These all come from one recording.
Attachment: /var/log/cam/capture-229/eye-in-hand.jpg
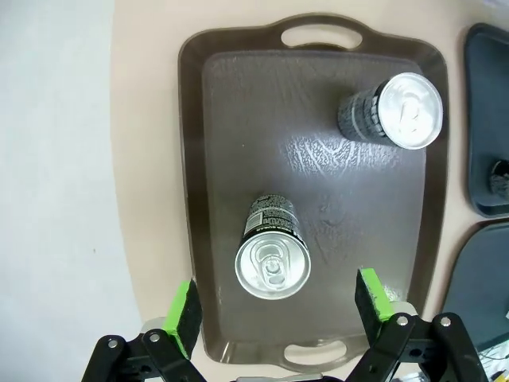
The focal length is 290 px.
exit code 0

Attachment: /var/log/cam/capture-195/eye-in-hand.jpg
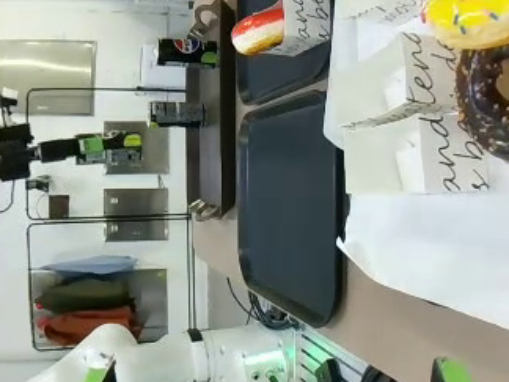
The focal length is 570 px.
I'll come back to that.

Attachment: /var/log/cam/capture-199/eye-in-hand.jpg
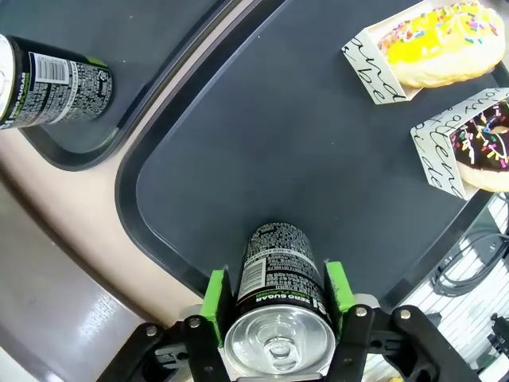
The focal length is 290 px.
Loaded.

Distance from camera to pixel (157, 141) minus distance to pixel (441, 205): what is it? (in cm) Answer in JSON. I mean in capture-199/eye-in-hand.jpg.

{"result_cm": -3.6}

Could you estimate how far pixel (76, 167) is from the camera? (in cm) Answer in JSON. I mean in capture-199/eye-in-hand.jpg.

{"result_cm": 19.3}

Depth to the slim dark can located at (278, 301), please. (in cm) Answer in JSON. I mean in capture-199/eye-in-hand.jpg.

{"result_cm": 10.5}

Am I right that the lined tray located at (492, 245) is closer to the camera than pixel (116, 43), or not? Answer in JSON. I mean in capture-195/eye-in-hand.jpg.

{"result": true}

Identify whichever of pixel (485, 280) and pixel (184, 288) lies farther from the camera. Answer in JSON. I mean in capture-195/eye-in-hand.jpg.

{"result": "pixel (184, 288)"}

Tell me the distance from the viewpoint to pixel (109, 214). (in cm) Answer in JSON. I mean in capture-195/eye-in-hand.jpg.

{"result_cm": 381.4}

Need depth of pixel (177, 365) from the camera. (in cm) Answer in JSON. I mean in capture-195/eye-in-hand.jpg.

{"result_cm": 103.5}

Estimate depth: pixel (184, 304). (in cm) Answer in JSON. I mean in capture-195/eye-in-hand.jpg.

{"result_cm": 400.6}

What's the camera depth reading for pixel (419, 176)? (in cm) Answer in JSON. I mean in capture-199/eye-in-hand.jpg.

{"result_cm": 22.2}

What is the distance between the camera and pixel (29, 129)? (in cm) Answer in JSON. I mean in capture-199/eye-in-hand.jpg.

{"result_cm": 18.1}

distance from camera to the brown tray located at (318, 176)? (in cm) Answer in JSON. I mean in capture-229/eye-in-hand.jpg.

{"result_cm": 29.4}

